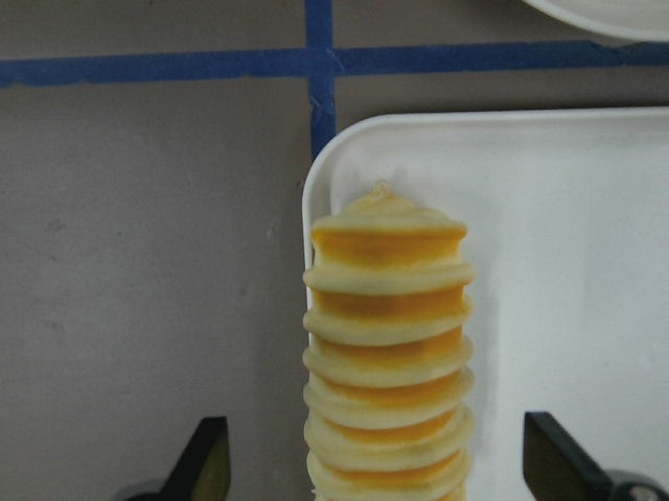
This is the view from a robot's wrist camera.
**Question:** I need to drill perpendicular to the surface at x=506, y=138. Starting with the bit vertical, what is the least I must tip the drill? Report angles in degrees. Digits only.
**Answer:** 3

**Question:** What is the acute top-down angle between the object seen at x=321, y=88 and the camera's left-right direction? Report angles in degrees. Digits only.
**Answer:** 90

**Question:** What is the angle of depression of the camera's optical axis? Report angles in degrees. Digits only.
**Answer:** 74

